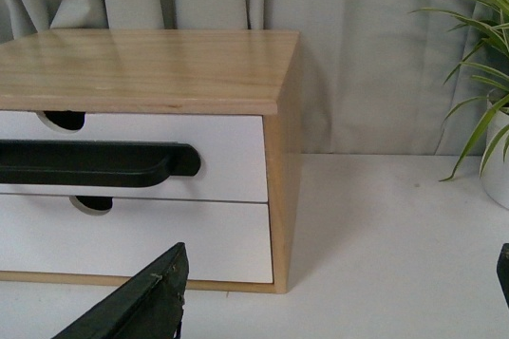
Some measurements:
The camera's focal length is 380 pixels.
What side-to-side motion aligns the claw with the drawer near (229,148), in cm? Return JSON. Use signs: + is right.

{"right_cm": -6.7}

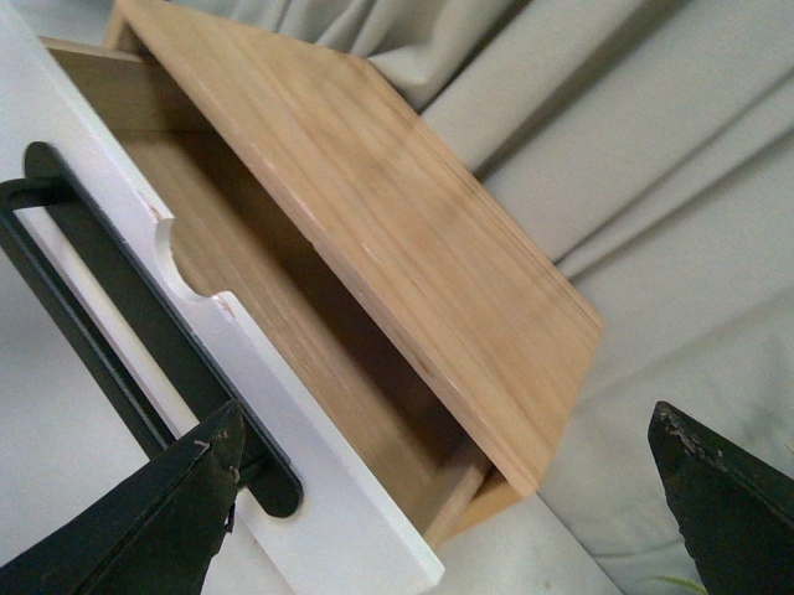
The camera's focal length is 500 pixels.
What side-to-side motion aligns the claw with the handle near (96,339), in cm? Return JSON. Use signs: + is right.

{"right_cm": -12.7}

